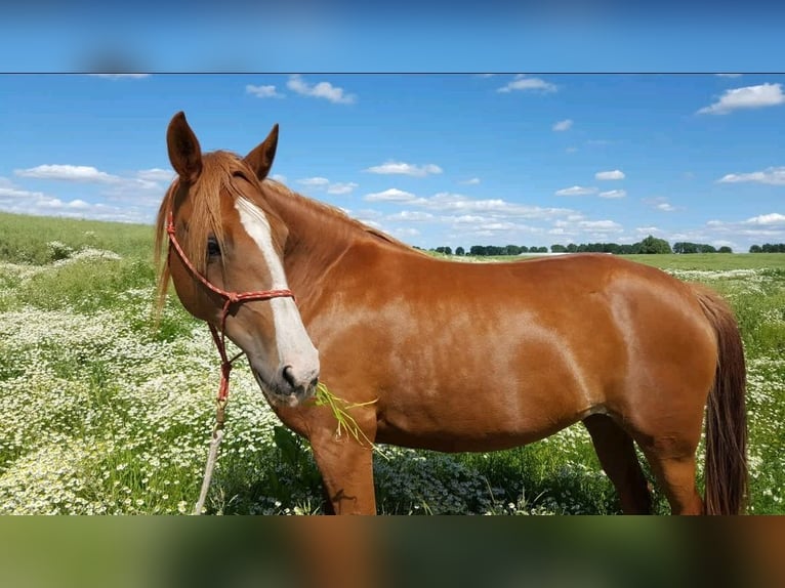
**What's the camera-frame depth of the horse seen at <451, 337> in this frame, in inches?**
Estimated at 76.9 in.

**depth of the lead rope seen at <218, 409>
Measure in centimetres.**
It's 185.4 cm away.

